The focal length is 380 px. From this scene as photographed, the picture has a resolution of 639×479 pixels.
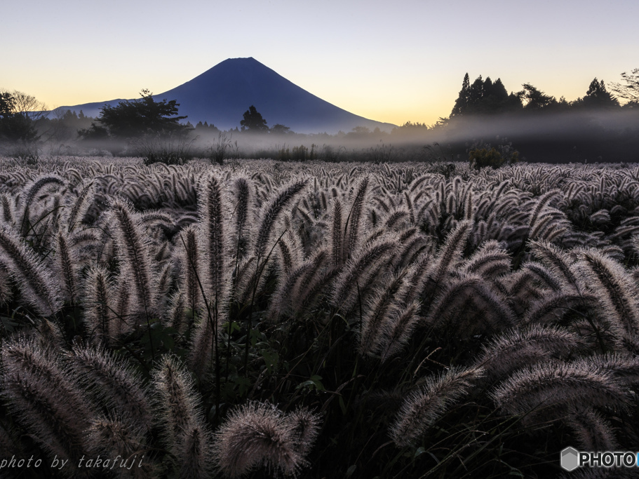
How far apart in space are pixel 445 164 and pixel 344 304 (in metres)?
15.0

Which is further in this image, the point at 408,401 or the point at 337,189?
the point at 337,189

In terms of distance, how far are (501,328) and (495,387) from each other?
495 millimetres

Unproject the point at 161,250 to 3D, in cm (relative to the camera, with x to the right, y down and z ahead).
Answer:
(-100, 7, 240)

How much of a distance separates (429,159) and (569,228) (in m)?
18.2

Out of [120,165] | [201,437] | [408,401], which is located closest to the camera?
[201,437]

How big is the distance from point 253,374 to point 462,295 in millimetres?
947

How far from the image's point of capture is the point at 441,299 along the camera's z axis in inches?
65.7

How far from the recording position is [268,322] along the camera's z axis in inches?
69.2

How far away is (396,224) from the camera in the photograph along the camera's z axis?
2.47m

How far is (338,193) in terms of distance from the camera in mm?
2617

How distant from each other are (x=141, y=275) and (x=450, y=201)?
370 cm

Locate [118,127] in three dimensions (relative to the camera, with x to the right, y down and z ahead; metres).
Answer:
(-34.04, -18.94, 64.38)

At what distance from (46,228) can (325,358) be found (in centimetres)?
232

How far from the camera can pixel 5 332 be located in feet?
4.59

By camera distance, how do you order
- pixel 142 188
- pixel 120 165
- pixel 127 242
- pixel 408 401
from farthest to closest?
pixel 120 165 → pixel 142 188 → pixel 127 242 → pixel 408 401

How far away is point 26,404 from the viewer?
86 cm

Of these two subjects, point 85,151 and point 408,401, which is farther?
point 85,151

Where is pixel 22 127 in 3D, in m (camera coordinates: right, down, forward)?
(-42.63, -16.00, 54.57)

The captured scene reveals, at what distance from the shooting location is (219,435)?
94 cm

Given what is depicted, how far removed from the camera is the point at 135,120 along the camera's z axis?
64433mm

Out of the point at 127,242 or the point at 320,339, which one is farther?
the point at 320,339

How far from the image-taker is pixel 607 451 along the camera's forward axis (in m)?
1.11
